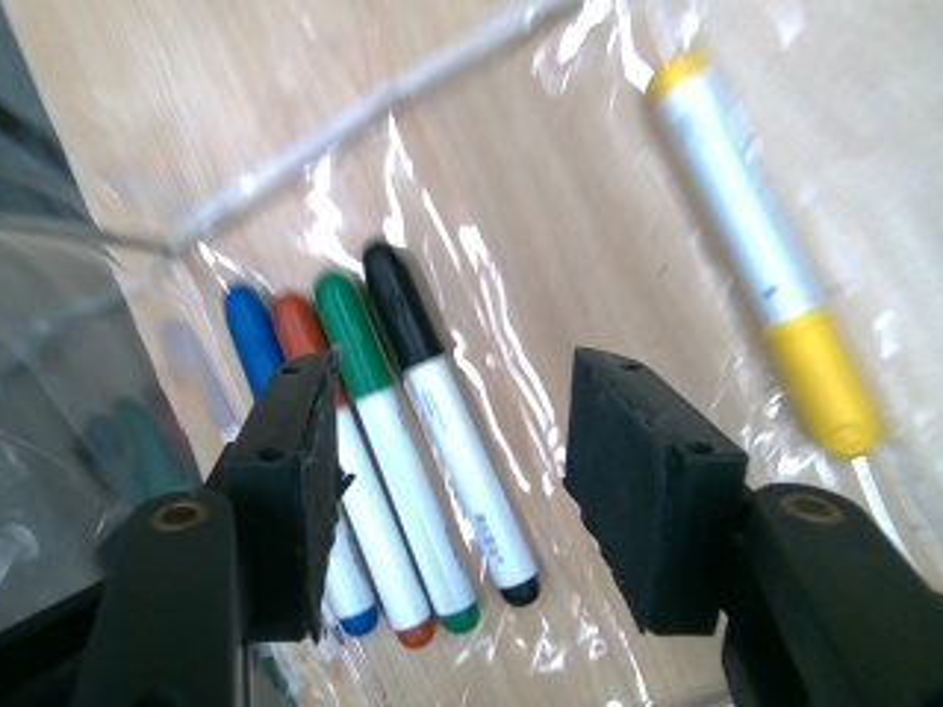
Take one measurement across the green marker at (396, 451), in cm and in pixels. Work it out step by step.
True span ≈ 13.2 cm
Edge pixels: (326, 274), (467, 628)
Span in the image = √((467 - 326)² + (628 - 274)²) = 381 px
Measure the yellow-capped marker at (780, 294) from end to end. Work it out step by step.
True span ≈ 13.2 cm
Edge pixels: (672, 64), (857, 455)
Span in the image = √((857 - 672)² + (455 - 64)²) = 433 px
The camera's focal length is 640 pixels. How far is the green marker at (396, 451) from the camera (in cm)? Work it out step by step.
Distance = focal length · true span / span in the image = 640 · 13.2 / 381 = 22.2 cm
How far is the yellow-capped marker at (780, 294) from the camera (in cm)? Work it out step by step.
Distance = focal length · true span / span in the image = 640 · 13.2 / 433 = 19.5 cm
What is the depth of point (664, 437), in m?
0.076
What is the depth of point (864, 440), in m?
0.189
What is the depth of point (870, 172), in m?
0.200
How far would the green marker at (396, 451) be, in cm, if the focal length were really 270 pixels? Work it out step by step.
Distance = focal length · true span / span in the image = 270 · 13.2 / 381 = 9.4 cm
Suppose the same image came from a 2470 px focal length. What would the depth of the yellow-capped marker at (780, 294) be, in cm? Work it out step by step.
Distance = focal length · true span / span in the image = 2470 · 13.2 / 433 = 75.3 cm
